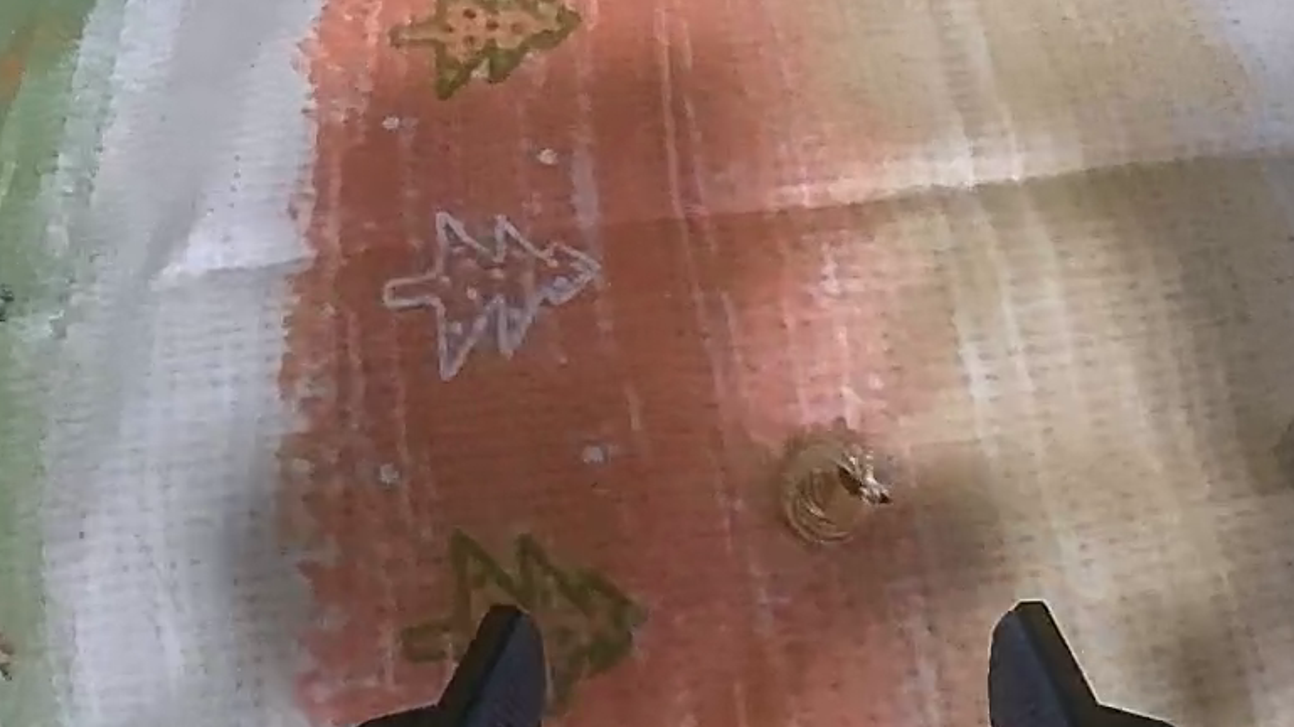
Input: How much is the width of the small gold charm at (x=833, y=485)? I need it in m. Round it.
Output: 0.02 m
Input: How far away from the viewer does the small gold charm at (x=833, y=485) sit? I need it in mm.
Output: 185 mm
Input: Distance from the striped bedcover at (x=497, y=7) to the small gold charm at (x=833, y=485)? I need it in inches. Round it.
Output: 5 in
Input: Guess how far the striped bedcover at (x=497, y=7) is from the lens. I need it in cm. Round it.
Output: 22 cm
